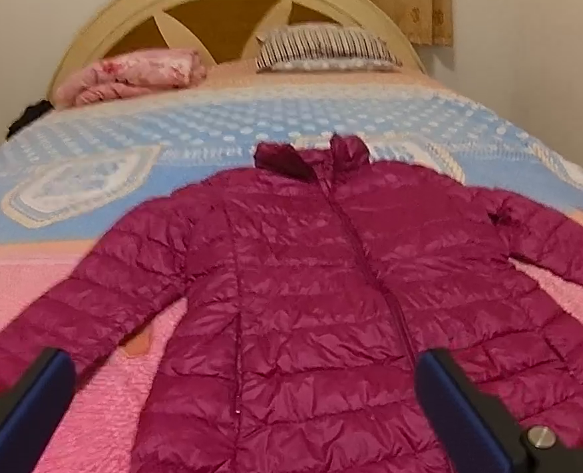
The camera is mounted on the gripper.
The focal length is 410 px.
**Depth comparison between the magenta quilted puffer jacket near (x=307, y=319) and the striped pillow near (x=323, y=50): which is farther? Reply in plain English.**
The striped pillow is the farther one.

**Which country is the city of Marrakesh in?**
Marrakesh is in Morocco.

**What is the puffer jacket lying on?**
A bed with a colourful cover

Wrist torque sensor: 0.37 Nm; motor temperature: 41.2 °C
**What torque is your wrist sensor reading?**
The wrist torque sensor reads 0.37 Nm.

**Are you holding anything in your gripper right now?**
No, the gripper's jaws are open with nothing held between them.

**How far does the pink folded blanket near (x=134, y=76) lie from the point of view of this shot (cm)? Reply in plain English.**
It's roughly 132.5 centimetres from the lens.

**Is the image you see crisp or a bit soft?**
A bit soft and grainy

